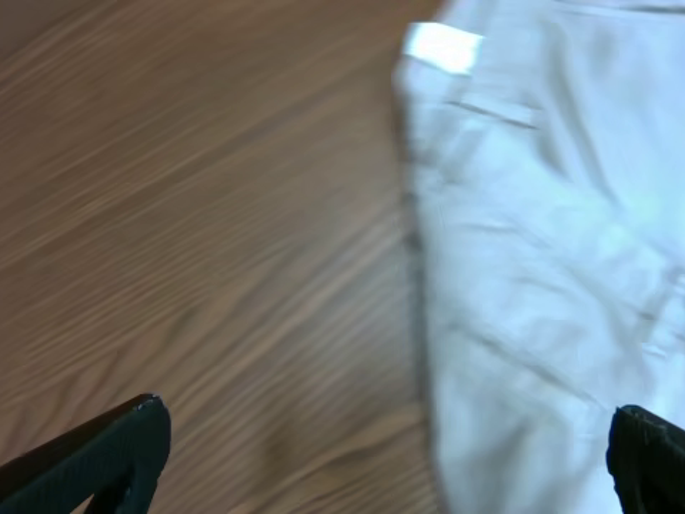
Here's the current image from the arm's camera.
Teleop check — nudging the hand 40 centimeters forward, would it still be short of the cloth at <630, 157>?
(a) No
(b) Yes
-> (a)
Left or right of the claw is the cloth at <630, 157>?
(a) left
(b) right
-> (b)
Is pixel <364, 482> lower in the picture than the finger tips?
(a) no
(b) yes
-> (b)
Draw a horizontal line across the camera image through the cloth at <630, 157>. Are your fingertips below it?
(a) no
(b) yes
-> (b)
